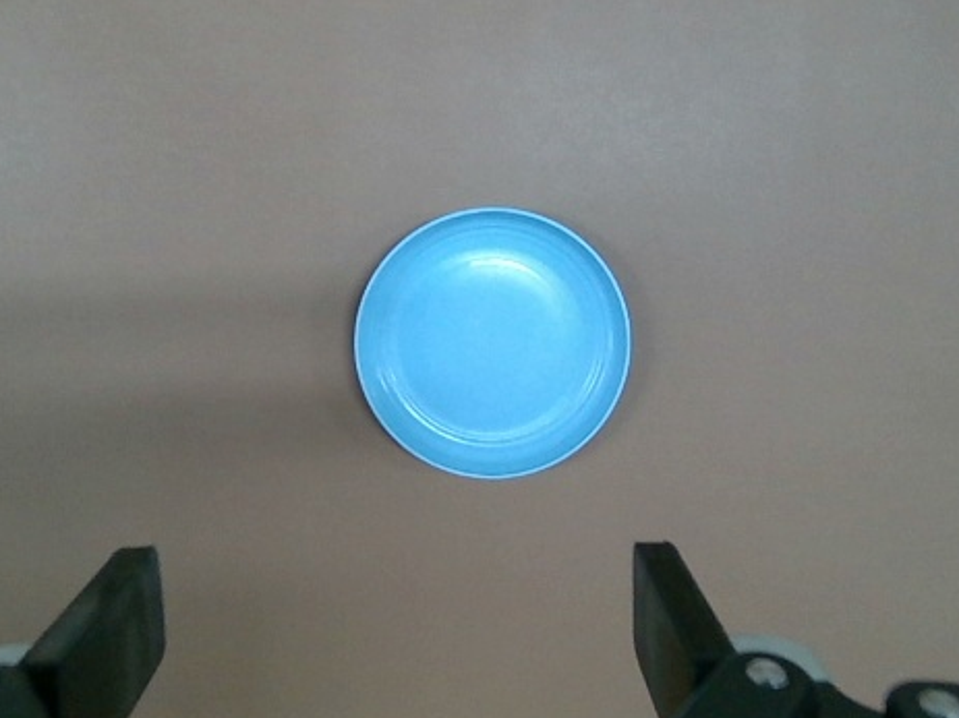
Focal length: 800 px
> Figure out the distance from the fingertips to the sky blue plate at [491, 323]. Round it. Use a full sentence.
Measured at the fingertips, my distance to the sky blue plate at [491, 323] is 43 cm.
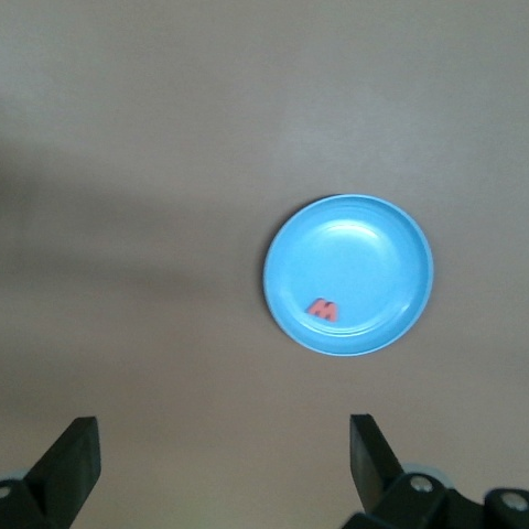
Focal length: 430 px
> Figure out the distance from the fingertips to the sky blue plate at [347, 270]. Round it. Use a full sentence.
Measured at the fingertips, my distance to the sky blue plate at [347, 270] is 38 cm.
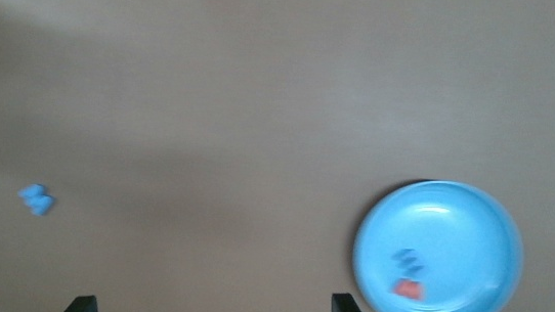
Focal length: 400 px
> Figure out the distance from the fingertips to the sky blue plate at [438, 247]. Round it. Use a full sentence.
Measured at the fingertips, my distance to the sky blue plate at [438, 247] is 44 cm.
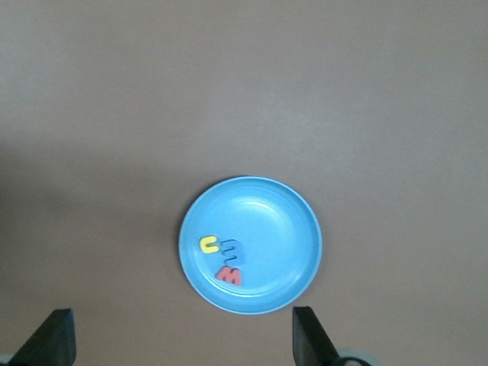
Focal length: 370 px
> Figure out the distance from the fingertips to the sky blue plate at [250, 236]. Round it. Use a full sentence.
Measured at the fingertips, my distance to the sky blue plate at [250, 236] is 38 cm.
